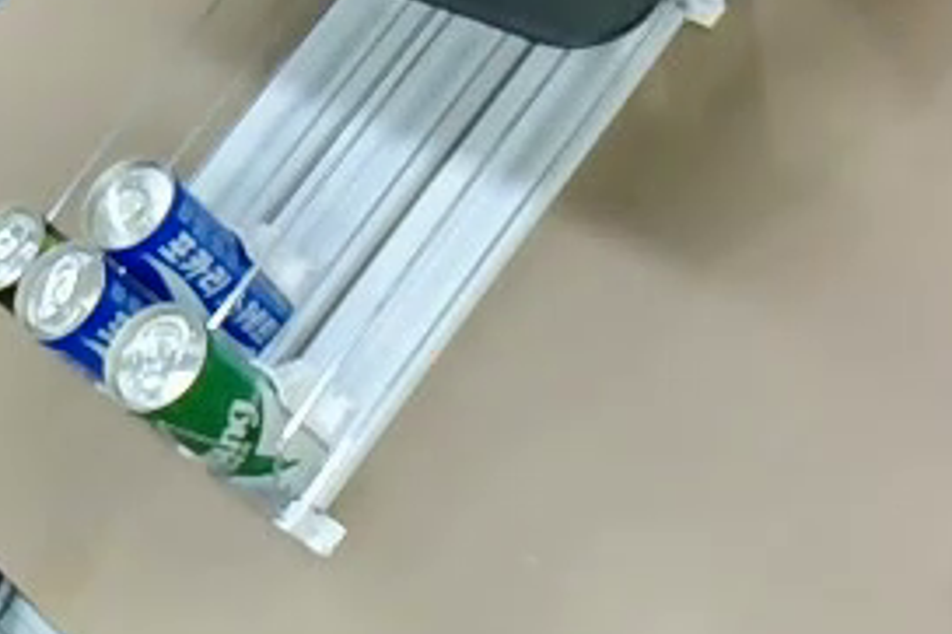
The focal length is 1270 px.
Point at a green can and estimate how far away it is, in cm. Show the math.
Location: (176, 373)
Opposite edges: (180, 441), (248, 357)
Apparent span = sqrt((248 - 180)^2 + (441 - 357)^2) = 108 px
Actual span ≈ 4.9 cm
Distance from the camera = focal length * actual span / apparent span = 1270 * 4.9 / 108 = 57.6 cm
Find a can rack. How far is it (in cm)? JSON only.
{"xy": [418, 134], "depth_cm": 71.7}
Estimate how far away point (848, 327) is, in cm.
58.6
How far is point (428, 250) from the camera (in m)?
0.684
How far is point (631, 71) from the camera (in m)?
0.678
